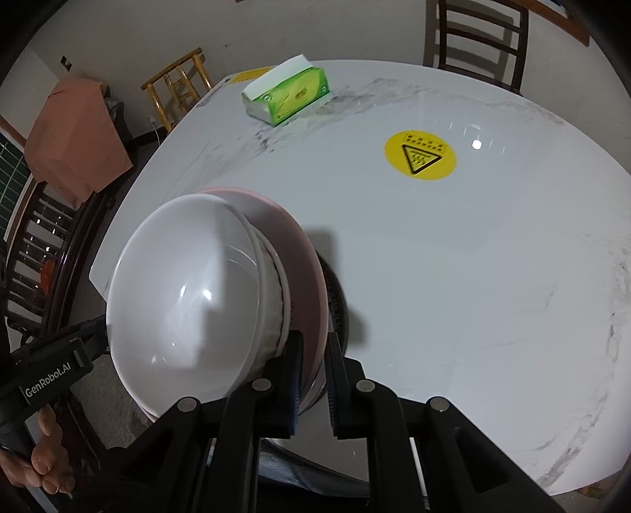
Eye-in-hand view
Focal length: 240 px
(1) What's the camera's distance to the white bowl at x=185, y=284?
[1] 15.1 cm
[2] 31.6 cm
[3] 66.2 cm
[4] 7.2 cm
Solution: 1
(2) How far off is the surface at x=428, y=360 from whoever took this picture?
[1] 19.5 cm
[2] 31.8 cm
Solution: 1
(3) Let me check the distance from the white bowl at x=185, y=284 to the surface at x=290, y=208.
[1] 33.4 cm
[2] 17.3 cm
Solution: 2
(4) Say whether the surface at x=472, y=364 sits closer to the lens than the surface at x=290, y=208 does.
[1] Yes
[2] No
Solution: 1
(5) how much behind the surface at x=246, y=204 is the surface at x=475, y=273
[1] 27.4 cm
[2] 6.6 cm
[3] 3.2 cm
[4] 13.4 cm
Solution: 2
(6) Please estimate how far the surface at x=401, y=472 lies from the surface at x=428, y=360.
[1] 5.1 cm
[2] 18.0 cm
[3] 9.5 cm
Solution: 2
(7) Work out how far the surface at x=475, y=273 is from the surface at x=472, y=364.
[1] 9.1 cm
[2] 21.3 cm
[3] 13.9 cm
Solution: 1
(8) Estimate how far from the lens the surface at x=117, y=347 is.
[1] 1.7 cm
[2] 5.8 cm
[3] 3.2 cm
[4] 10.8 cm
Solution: 4
